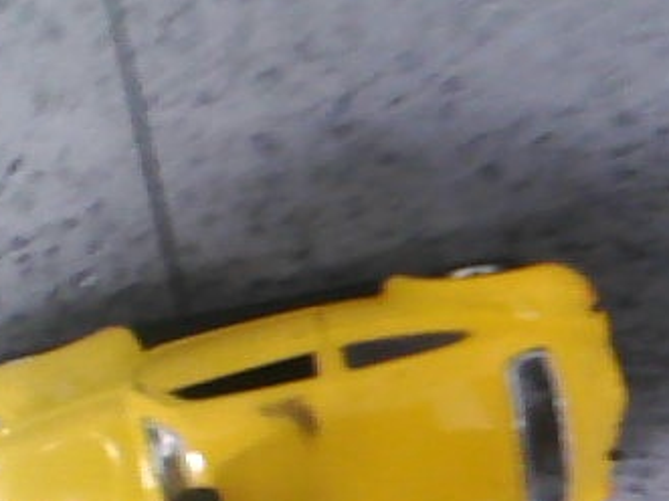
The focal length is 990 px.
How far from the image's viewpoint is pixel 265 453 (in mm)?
124

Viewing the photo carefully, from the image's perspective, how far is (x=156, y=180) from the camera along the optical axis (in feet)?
0.531

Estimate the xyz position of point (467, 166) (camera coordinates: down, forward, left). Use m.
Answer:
(-0.014, 0.166, -0.022)

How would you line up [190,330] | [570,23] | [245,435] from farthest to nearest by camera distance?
1. [570,23]
2. [190,330]
3. [245,435]

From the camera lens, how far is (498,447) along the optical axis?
12.9 cm

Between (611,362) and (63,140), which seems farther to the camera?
(63,140)

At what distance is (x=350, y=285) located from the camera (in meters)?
0.166

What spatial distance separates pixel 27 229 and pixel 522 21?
0.086m

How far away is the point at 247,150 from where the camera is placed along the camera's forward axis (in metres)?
0.163

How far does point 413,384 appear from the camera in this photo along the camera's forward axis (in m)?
0.127

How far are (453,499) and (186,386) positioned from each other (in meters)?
0.037

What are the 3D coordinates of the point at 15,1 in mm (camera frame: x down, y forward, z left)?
(-37, 157, 47)

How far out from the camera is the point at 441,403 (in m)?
0.127

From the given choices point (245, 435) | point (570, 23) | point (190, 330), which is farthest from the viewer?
point (570, 23)

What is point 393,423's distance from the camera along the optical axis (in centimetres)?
12.6

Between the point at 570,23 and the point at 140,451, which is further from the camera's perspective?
the point at 570,23

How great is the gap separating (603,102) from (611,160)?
0.40 inches

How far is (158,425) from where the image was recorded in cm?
12.6

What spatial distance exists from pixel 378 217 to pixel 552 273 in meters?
0.036

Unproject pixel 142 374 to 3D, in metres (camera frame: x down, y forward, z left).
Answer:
(0.016, 0.131, 0.024)

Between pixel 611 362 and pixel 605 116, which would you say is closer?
pixel 611 362

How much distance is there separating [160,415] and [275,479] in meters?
0.016
